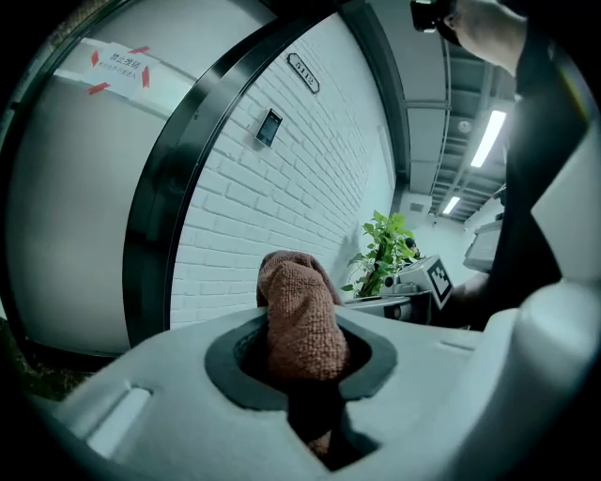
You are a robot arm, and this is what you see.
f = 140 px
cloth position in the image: column 298, row 319
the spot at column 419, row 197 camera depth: 289 cm
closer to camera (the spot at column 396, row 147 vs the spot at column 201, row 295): the spot at column 201, row 295
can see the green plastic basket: no
